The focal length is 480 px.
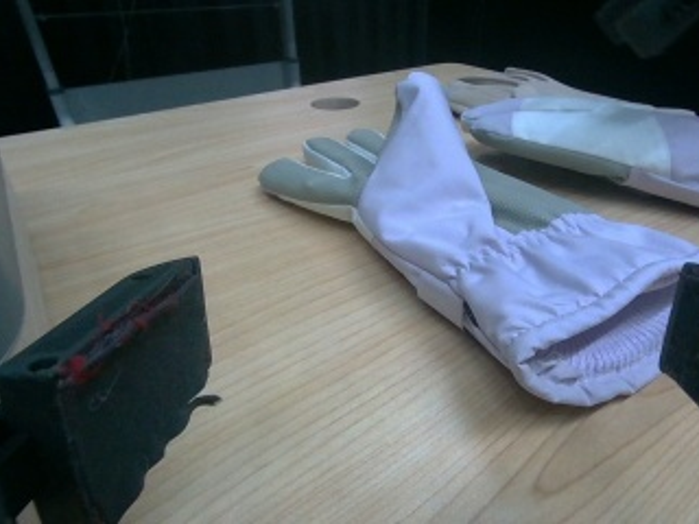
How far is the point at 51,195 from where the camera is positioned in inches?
12.69

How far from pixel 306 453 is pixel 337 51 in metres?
1.740

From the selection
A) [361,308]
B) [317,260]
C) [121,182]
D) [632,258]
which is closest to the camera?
[632,258]

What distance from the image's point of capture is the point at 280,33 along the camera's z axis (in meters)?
1.505

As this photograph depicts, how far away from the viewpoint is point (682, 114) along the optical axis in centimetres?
26.7

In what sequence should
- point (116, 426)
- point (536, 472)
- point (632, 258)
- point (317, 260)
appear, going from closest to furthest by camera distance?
point (116, 426), point (536, 472), point (632, 258), point (317, 260)

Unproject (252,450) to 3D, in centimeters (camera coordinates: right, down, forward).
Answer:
(-3.0, 6.0, 15.2)

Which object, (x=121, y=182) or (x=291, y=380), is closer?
(x=291, y=380)

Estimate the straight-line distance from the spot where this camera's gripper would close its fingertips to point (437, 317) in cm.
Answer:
9.3

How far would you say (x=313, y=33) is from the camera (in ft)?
5.358

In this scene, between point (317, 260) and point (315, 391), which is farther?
point (317, 260)

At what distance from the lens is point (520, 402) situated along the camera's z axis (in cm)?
16.1

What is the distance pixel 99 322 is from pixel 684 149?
0.976 feet

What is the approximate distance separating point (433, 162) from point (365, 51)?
165.1cm

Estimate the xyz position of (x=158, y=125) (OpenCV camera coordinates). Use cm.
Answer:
(-17.1, -12.3, 44.4)

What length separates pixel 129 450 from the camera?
0.068 meters

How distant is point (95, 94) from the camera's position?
140.6 centimetres

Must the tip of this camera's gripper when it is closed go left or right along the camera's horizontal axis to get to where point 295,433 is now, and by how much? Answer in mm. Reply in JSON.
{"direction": "left", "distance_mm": 37}

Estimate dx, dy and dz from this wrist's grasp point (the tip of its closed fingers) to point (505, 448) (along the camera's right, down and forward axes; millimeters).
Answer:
(30, 52, 34)

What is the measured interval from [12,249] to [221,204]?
0.676 feet

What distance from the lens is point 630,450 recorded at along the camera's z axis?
142 mm

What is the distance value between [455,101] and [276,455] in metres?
0.380

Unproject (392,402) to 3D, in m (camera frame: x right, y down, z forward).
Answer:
(0.015, 0.049, 0.165)

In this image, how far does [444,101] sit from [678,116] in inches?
5.82

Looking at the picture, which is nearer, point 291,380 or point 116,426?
point 116,426

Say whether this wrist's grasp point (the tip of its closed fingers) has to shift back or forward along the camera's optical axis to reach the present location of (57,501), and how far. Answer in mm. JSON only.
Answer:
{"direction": "back", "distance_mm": 52}

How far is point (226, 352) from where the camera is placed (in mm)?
190
